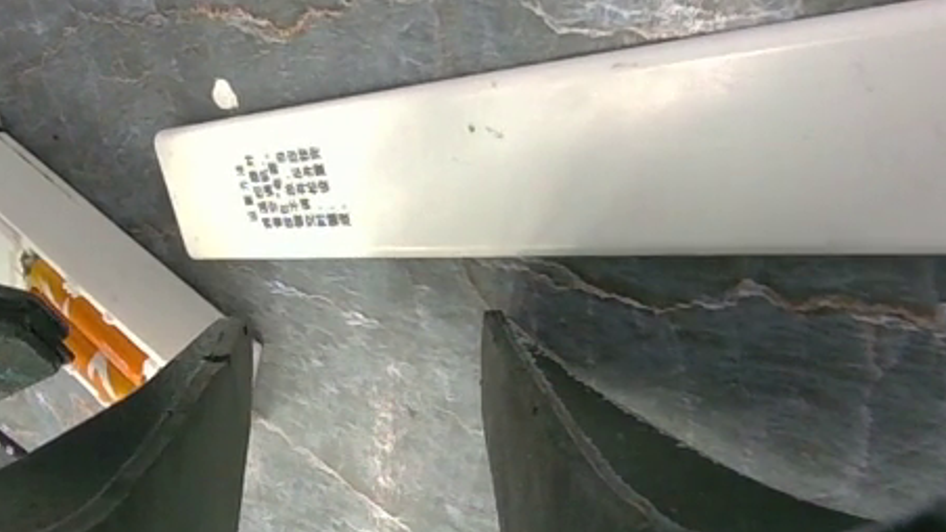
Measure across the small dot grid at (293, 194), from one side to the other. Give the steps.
True size ≈ 1.6 cm
Edges: (288, 149), (297, 228)
Size in pixels = √((297 − 288)² + (228 − 149)²) = 80 px
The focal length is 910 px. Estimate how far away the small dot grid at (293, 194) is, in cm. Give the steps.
Depth = focal length × true size / size in pixels = 910 × 1.6 / 80 = 18.2 cm
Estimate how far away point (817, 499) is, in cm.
12.5
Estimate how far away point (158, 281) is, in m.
0.209
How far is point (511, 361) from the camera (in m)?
0.119
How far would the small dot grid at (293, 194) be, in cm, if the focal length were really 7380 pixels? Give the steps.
Depth = focal length × true size / size in pixels = 7380 × 1.6 / 80 = 147.6 cm
